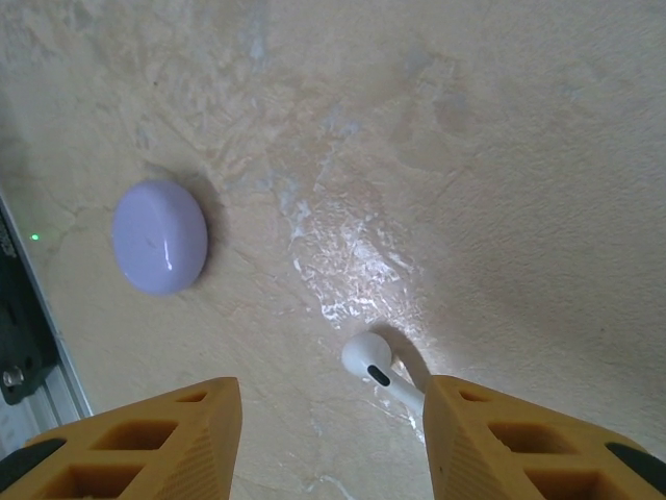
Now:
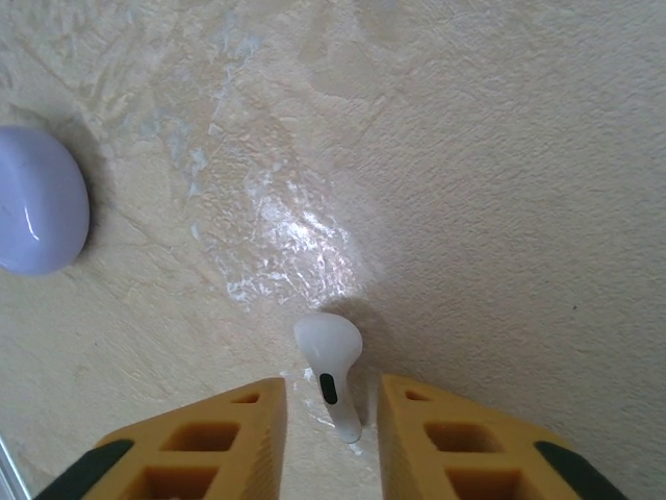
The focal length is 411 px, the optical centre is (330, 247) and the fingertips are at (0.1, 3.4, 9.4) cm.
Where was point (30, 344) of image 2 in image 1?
[139, 352]
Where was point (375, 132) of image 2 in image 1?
[448, 196]
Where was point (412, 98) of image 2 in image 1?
[477, 173]
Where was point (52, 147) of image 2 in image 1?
[183, 195]
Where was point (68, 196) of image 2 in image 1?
[195, 234]
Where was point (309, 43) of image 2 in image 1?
[398, 129]
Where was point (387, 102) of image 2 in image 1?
[458, 175]
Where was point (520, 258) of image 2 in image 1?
[560, 292]
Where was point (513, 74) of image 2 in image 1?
[553, 160]
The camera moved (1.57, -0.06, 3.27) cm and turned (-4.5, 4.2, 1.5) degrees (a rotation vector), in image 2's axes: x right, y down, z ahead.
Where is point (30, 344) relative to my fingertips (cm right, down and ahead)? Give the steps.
Same point in image 1: (139, 352)
Lens distortion: small
With the camera's turn undone = (139, 352) rotated by (4.5, -4.2, -1.5) degrees = (107, 327)
Disparity in x = 107 - 30 = 77 px
Pixels from centre = 107 - 330 = -223 px
Depth = (focal length × move right - pixels from centre × move ahead) / disparity = (411 × 1.57 - (-223) × 3.27) / 77 = (645.27 - (-729.21)) / 77 = 1374.48 / 77 = 17.9 cm
Right of the camera = (x - centre x) × depth / focal length = (30 - 330) × 17.9 / 411 = -13.1 cm
Down from the camera = (y - centre y) × depth / focal length = (344 - 247) × 17.9 / 411 = 4.2 cm
From the fingertips = (right, down, depth) - fingertips = (-13.1, 4.2, 17.9) - (0.1, 3.4, 9.4) = (-13.2, 0.8, 8.5) cm
Between the fingers? no
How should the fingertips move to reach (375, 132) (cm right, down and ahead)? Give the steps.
Same point in image 1: (448, 196)
Lens distortion: small
With the camera's turn undone = (448, 196) rotated by (4.5, -4.2, -1.5) degrees = (416, 161)
Disparity in x = 416 - 375 = 41 px
Pixels from centre = 416 - 330 = 86 px
Depth = (focal length × move right - pixels from centre × move ahead) / disparity = (411 × 1.57 - 86 × 3.27) / 41 = (645.27 - 281.22) / 41 = 364.05 / 41 = 8.9 cm
Right of the camera = (x - centre x) × depth / focal length = (375 - 330) × 8.9 / 411 = 1.0 cm
Down from the camera = (y - centre y) × depth / focal length = (132 - 247) × 8.9 / 411 = -2.5 cm
From the fingertips = (right, down, depth) - fingertips = (1.0, -2.5, 8.9) - (0.1, 3.4, 9.4) = (0.9, -5.9, -0.5) cm
Between the fingers? no
